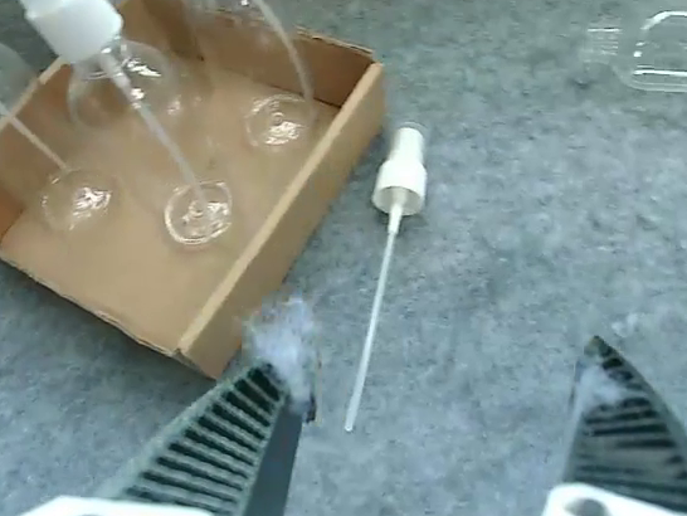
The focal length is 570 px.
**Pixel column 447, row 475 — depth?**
About 8.3 in.

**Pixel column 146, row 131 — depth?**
About 8.6 in.

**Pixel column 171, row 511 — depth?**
About 3.1 in.

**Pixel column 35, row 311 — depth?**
About 10.6 in.

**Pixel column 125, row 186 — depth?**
About 11.5 in.

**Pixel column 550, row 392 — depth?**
About 8.6 in.

